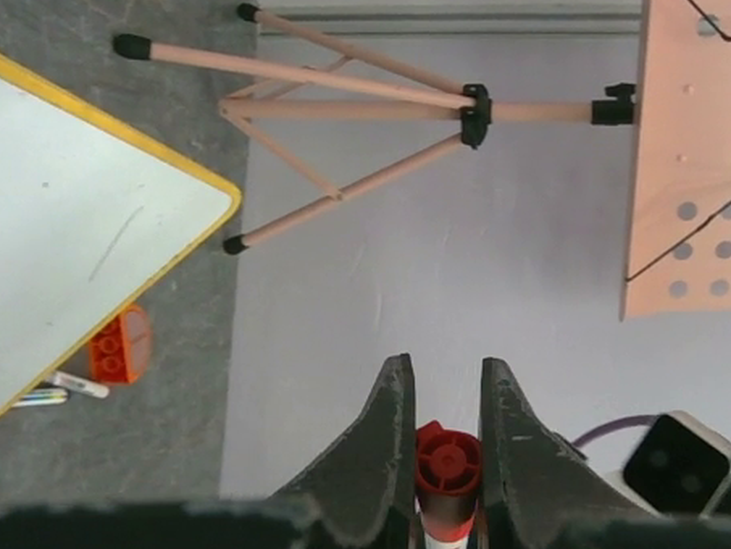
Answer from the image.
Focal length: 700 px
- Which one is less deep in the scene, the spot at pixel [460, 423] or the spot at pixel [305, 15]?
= spot at pixel [460, 423]
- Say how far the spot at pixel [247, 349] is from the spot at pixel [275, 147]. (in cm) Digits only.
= 25.0
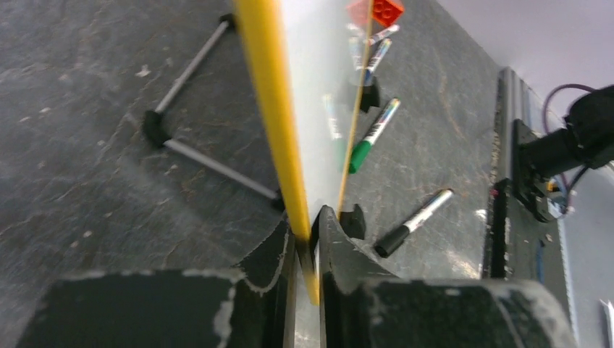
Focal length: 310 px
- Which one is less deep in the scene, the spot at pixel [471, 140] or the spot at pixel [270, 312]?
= spot at pixel [270, 312]
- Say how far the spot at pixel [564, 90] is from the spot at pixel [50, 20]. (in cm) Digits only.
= 87.8
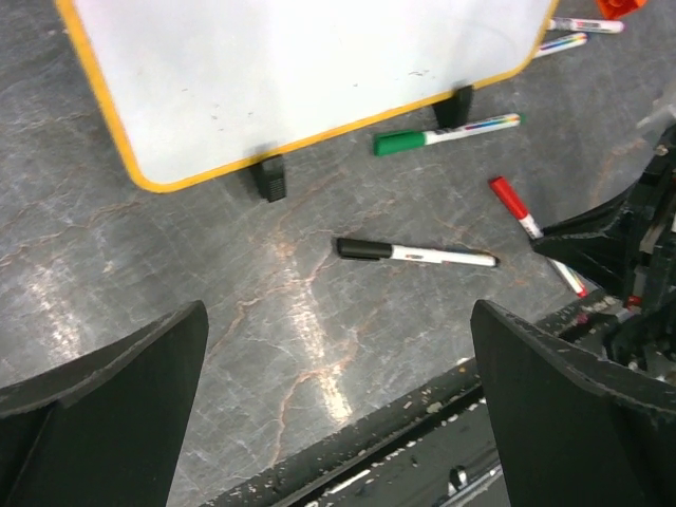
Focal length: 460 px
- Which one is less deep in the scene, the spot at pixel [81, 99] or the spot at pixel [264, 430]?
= spot at pixel [81, 99]
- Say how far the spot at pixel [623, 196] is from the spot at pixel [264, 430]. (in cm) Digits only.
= 29.3
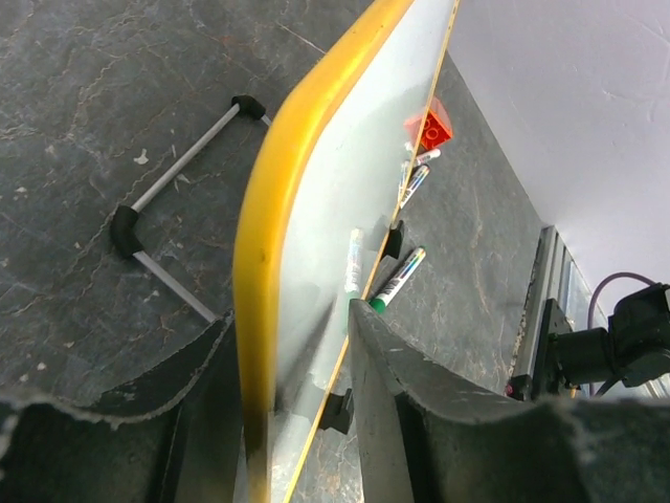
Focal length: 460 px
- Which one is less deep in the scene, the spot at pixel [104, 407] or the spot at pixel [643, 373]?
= spot at pixel [104, 407]
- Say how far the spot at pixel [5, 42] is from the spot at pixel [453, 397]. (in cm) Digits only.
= 25.2
